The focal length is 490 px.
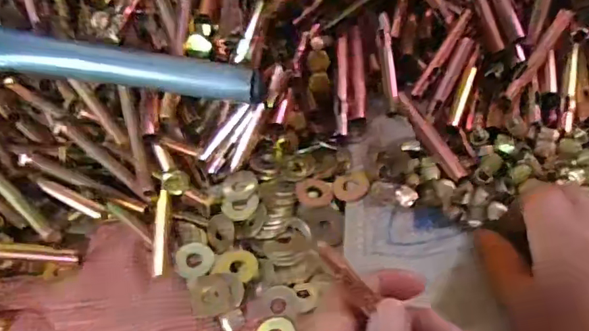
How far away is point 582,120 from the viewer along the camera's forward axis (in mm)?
323

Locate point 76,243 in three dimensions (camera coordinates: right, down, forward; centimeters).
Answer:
(-14.6, 5.4, 34.6)

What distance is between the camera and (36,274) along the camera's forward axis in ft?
1.096

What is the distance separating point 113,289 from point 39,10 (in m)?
0.253

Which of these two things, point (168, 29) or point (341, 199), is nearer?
point (341, 199)

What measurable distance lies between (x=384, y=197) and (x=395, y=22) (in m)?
0.159

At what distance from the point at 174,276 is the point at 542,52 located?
300 mm

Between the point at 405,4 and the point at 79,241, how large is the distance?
30.2 centimetres

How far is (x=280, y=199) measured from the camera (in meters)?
0.332

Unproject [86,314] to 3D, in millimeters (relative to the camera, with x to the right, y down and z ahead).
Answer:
(-128, 94, 312)

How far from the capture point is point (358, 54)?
1.276 ft

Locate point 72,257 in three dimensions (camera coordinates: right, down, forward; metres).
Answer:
(-0.140, 0.060, 0.325)

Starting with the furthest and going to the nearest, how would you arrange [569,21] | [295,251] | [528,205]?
[569,21] > [295,251] > [528,205]

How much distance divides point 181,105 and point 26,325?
0.173m

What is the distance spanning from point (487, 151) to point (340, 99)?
0.372ft

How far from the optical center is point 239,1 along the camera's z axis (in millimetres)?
342

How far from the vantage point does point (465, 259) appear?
28.1cm

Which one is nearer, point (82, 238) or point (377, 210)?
point (377, 210)

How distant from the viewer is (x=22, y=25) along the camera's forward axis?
0.447m

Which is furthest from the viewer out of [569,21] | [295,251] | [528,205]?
[569,21]

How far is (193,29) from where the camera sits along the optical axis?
0.361m

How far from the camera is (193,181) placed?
363 mm

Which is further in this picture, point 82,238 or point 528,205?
point 82,238
